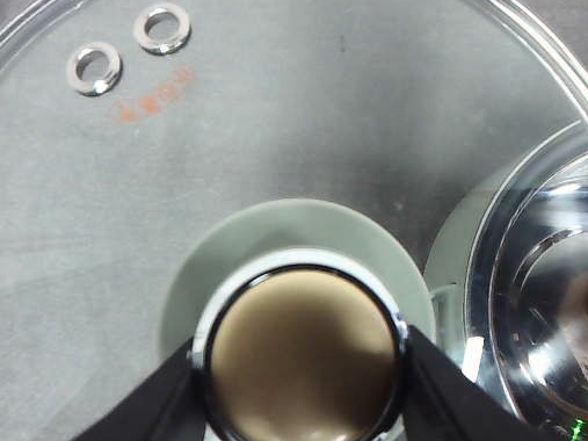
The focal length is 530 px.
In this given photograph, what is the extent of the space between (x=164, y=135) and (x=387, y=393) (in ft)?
1.29

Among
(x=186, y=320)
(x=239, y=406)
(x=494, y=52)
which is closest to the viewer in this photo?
(x=239, y=406)

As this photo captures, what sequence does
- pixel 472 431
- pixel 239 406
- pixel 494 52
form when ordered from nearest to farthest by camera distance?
1. pixel 472 431
2. pixel 239 406
3. pixel 494 52

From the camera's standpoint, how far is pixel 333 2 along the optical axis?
1.553 feet

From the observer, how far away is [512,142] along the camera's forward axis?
433 millimetres

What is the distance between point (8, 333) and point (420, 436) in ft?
1.37

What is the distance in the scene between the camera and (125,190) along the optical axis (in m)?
0.45

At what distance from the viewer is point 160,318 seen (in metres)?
0.13

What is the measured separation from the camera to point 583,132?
170 millimetres

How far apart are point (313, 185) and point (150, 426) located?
361 mm

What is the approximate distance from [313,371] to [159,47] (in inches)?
17.11

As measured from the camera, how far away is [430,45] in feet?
1.50

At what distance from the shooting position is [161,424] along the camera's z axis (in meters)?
0.09

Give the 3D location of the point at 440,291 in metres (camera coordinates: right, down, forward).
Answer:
(0.080, 0.039, 0.286)

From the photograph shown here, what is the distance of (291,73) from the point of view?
1.517 ft

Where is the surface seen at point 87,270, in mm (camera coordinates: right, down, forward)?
(-169, 41, 440)

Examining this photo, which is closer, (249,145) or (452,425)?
(452,425)

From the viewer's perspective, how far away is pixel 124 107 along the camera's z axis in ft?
1.54

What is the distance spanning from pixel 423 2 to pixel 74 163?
336 millimetres

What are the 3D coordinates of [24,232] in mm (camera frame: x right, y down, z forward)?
(-225, 10, 451)

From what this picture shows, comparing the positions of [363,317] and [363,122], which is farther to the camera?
[363,122]

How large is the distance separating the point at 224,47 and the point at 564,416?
0.40 metres

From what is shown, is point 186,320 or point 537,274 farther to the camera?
point 537,274
